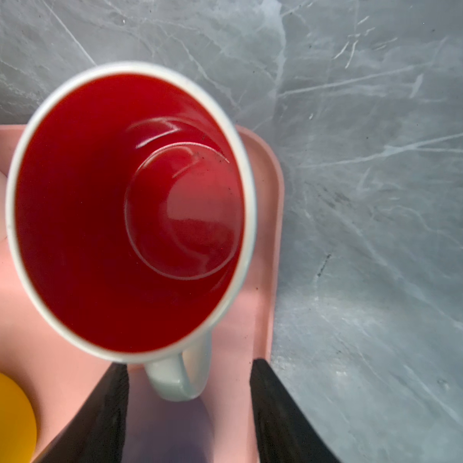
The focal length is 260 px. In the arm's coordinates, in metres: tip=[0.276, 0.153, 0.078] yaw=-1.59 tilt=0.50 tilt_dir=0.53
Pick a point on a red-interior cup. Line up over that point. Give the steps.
Red-interior cup: pixel (131, 196)
Where the gripper would land: (220, 307)
Gap right in the image ≈ -0.050 m
Gap up in the image ≈ 0.062 m
Image right, in the arm's axes = (cos(yaw), sin(yaw)) = (cos(-1.59), sin(-1.59)) = (-0.019, -1.000)
Image up, in the arm's axes = (-sin(yaw), cos(yaw)) = (1.000, -0.019)
Move = gap right × image right + gap up × image up = -0.050 × (-0.019, -1.000) + 0.062 × (1.000, -0.019) = (0.063, 0.049) m
New position = tip + move = (0.276, 0.153) + (0.063, 0.049) = (0.339, 0.202) m
Length of the move = √(0.063² + 0.049²) = 0.080 m
Lined up before moving (within 0.02 m)? 0.080 ≥ 0.02, so no
